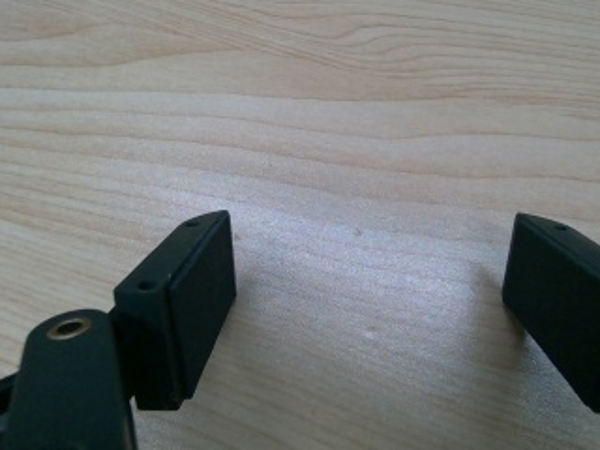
the spot at pixel (246, 197) or the spot at pixel (550, 344) nearer to camera
=> The spot at pixel (550, 344) is closest.
How far into the scene is the spot at pixel (439, 347), counting from the camera?
=> About 9.7 cm from the camera.
Which one's further back, the spot at pixel (44, 147) or the spot at pixel (569, 203)?
=> Looks like the spot at pixel (44, 147).
So how far away from us is the spot at pixel (554, 299) in this picture?
=> Roughly 7.1 cm.
